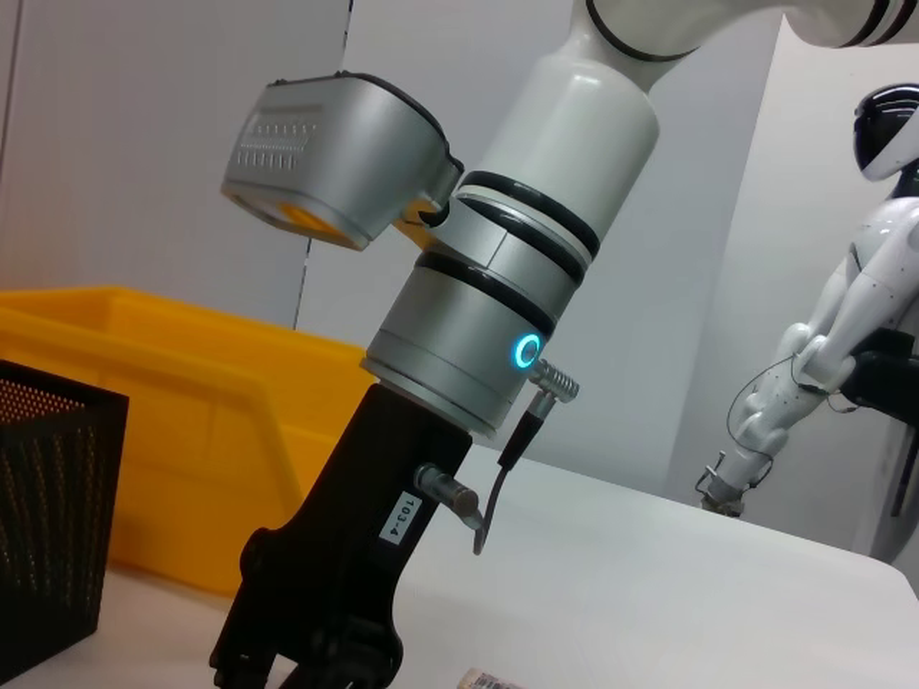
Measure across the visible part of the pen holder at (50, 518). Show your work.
Real size ~ 11.6 cm
Edge pixels: (63, 378), (63, 649)
Size in pixels = 649 - 378 = 271 px
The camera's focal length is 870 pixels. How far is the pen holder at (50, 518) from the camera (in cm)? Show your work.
Distance = focal length * real size / size in pixels = 870 * 11.6 / 271 = 37.2 cm
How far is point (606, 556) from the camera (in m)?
0.625
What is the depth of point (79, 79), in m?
0.550
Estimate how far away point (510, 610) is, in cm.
50.7
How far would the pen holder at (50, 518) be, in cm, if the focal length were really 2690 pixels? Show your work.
Distance = focal length * real size / size in pixels = 2690 * 11.6 / 271 = 115.1 cm
